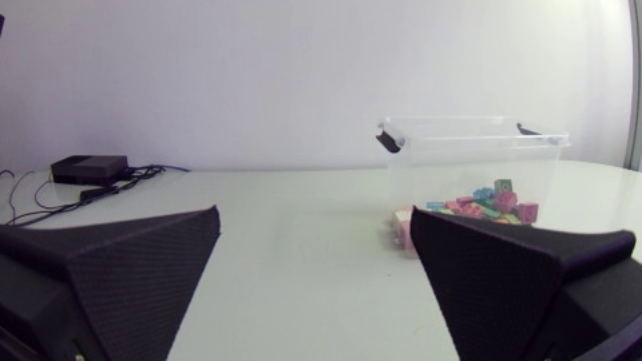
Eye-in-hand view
Q: How far is pixel (518, 122) from where the picture was taken? No need to be exact.
A: Approximately 476 mm.
Q: How far is pixel (434, 15) from where the picture was taken? No need to be exact.
A: Approximately 693 mm.
Q: How far is pixel (447, 95) from where the picture was taken? No need to be exact.
A: Approximately 771 mm.
Q: How far is pixel (447, 292) from where the picture was taken? No need to be exact.
A: Approximately 81 mm.
Q: How far is pixel (434, 157) from where the picture was taken? No need to be exact.
A: Approximately 344 mm.
Q: How far is pixel (195, 352) from where the picture was taken? No need to be exact.
A: Approximately 250 mm.
